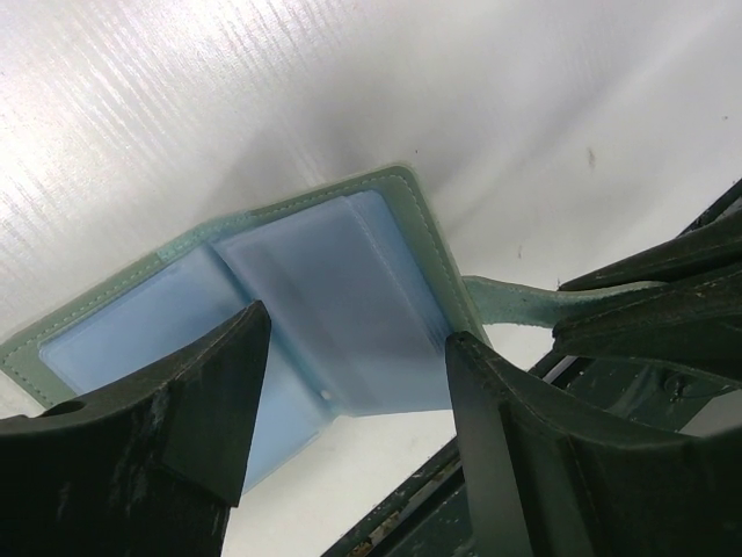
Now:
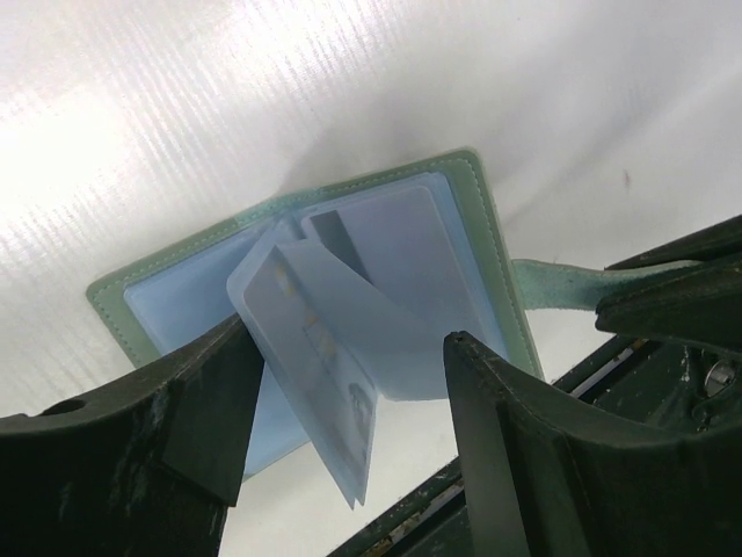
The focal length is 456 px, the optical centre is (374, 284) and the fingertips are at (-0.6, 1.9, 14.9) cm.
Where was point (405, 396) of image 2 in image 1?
[364, 411]
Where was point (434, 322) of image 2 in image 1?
[386, 342]
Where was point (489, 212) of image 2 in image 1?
[432, 230]
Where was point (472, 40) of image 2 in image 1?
[411, 16]
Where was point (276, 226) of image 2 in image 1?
[204, 258]
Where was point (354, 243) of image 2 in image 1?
[287, 272]
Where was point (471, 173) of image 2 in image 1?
[407, 190]
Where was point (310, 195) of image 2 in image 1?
[238, 219]
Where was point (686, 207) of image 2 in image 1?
[656, 180]
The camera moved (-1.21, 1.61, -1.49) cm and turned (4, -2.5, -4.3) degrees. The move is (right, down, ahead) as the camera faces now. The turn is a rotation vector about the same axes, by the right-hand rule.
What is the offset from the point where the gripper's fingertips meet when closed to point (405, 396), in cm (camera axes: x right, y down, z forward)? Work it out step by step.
Same point in image 1: (364, 411)
Lens distortion: small
Without the rotation = (364, 411) rotated by (-4, 2.5, 4.3) degrees = (373, 446)
Shift in y = 446 - 396 = 50 px
Pixels from centre = 446 - 284 = 162 px
Depth = (focal length * move down - pixels from centre * move ahead) / shift = (456 * 1.61 - 162 * (-1.49)) / 50 = (734.16 - (-241.38)) / 50 = 975.54 / 50 = 19.5 cm
Right of the camera = (x - centre x) * depth / focal length = (405 - 374) * 19.5 / 456 = 1.3 cm
Down from the camera = (y - centre y) * depth / focal length = (396 - 284) * 19.5 / 456 = 4.8 cm
From the fingertips = (right, down, depth) - fingertips = (1.3, 4.8, 19.5) - (-0.6, 1.9, 14.9) = (1.9, 2.9, 4.6) cm
Between the fingers? no
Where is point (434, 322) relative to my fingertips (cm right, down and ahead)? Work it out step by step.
Same point in image 1: (386, 342)
Lens distortion: small
Without the rotation = (386, 342) rotated by (-4, 2.5, 4.3) degrees = (401, 376)
Shift in y = 376 - 322 = 54 px
Pixels from centre = 376 - 284 = 92 px
Depth = (focal length * move down - pixels from centre * move ahead) / shift = (456 * 1.61 - 92 * (-1.49)) / 54 = (734.16 - (-137.08)) / 54 = 871.24 / 54 = 16.1 cm
Right of the camera = (x - centre x) * depth / focal length = (434 - 374) * 16.1 / 456 = 2.1 cm
Down from the camera = (y - centre y) * depth / focal length = (322 - 284) * 16.1 / 456 = 1.3 cm
From the fingertips = (right, down, depth) - fingertips = (2.1, 1.3, 16.1) - (-0.6, 1.9, 14.9) = (2.7, -0.6, 1.2) cm
Between the fingers? maybe
